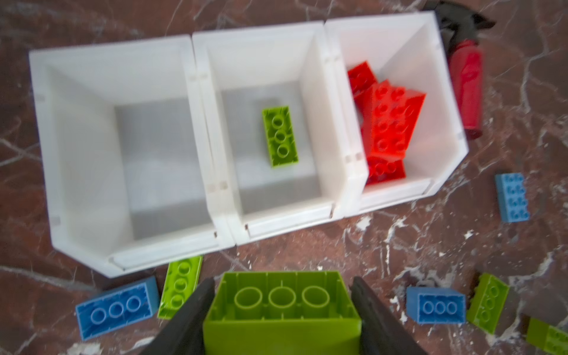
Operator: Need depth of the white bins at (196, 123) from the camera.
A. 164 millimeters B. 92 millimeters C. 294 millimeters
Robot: A
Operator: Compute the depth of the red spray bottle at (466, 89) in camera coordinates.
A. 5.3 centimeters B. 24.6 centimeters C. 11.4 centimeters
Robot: B
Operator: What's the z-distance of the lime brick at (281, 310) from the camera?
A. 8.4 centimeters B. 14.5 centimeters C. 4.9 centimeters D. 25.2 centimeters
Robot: A
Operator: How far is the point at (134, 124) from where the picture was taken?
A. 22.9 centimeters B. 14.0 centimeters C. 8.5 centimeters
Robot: A
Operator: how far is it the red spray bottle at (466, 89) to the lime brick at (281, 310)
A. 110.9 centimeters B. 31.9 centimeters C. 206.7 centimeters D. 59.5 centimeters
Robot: B
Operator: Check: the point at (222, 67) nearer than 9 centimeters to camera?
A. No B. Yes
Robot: A
